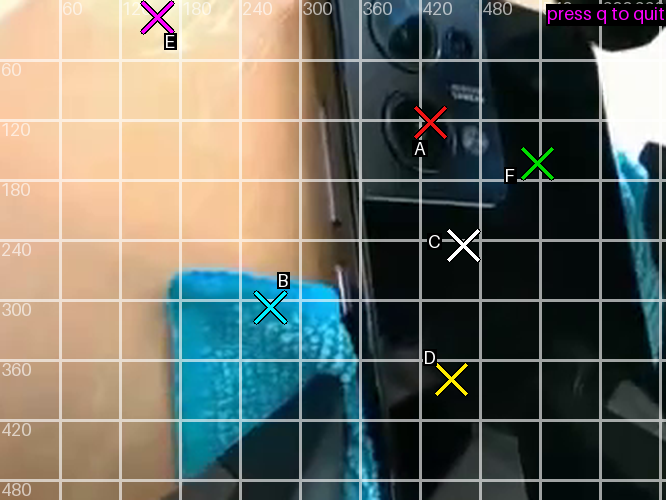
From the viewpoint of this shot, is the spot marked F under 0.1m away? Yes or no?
No.

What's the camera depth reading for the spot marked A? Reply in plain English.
Roughly 0.123m.

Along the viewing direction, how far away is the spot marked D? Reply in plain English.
Approximately 0.113m.

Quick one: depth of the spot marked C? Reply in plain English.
It's roughly 0.120m from the lens.

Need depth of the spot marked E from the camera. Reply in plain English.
About 0.106m.

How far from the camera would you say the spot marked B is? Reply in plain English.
0.103m from the camera.

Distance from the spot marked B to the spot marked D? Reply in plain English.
approx 0.034m

